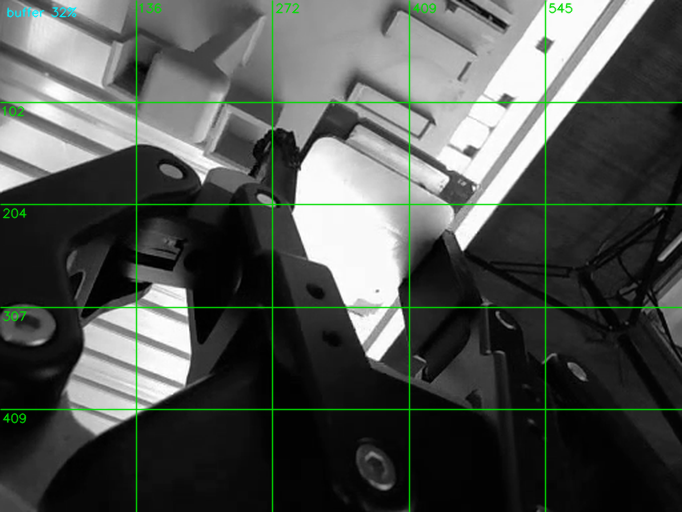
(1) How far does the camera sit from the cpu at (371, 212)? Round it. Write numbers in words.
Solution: fourteen centimetres
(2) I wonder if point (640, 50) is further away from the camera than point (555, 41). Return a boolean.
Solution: true
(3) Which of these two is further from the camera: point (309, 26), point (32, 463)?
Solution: point (309, 26)
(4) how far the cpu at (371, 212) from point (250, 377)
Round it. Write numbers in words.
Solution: seven centimetres
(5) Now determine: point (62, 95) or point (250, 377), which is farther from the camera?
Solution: point (62, 95)
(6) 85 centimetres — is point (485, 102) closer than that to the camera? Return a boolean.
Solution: true
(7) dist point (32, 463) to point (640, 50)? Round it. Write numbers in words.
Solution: one hundred thirty-two centimetres
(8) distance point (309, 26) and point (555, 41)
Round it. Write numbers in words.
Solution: fifteen centimetres
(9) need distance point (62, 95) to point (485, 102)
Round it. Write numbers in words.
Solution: twenty-eight centimetres
